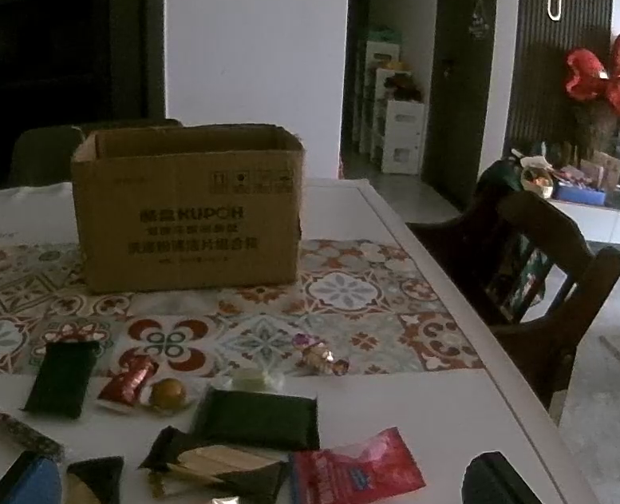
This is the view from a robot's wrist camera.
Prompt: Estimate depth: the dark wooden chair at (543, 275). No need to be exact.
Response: 65 centimeters

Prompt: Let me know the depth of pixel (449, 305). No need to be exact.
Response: 52 centimeters

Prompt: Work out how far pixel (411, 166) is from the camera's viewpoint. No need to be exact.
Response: 383 centimeters

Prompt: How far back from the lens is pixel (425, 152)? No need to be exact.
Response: 373 centimeters

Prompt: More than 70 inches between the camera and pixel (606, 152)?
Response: Yes

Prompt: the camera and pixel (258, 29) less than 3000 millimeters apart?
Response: Yes

